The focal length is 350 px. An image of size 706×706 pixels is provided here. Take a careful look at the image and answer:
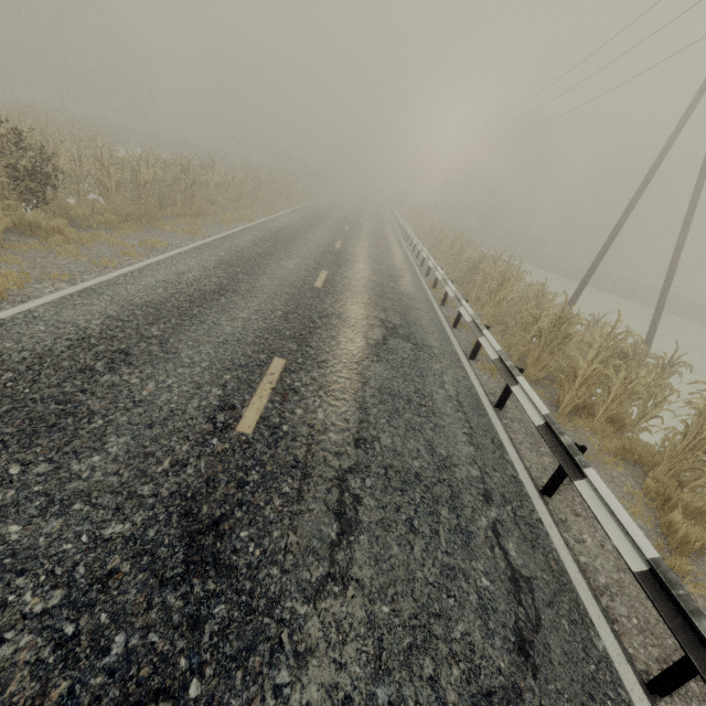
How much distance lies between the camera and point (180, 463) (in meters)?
3.26

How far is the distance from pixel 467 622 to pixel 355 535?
41.9 inches

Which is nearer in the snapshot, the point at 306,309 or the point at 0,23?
the point at 306,309

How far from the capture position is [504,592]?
310cm

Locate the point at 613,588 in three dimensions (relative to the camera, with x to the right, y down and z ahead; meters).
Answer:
(2.74, 2.47, 3.71)

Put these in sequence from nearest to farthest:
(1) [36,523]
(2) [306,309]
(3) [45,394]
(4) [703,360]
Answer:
(1) [36,523]
(3) [45,394]
(2) [306,309]
(4) [703,360]

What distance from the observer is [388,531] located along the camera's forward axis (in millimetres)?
3273

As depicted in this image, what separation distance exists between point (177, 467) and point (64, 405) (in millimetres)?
1411

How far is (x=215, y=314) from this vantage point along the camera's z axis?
6.14 meters

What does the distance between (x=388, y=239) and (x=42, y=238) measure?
1682 cm

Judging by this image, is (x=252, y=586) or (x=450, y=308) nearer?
(x=252, y=586)

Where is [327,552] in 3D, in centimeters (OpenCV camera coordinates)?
(-21, 164, 292)

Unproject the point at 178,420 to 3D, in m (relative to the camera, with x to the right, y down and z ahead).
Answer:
(-1.85, 0.72, 3.73)

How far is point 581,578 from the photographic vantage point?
3.54 meters

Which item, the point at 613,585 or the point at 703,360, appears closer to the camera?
the point at 613,585

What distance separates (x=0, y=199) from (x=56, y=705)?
1026 cm

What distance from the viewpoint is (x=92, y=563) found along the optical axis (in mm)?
2385

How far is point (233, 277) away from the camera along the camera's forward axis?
809 centimetres

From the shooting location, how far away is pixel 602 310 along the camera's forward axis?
1070 inches

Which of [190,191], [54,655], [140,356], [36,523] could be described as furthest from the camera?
[190,191]

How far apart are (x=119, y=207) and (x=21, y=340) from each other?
24.5 ft

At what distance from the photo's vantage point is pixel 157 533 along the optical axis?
2.67 metres
